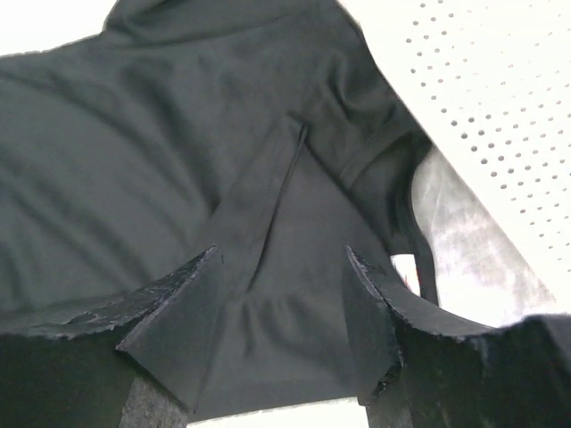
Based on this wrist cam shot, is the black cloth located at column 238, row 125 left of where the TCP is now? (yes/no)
yes
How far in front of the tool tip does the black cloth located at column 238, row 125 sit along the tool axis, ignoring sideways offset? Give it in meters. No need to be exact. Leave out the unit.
0.13
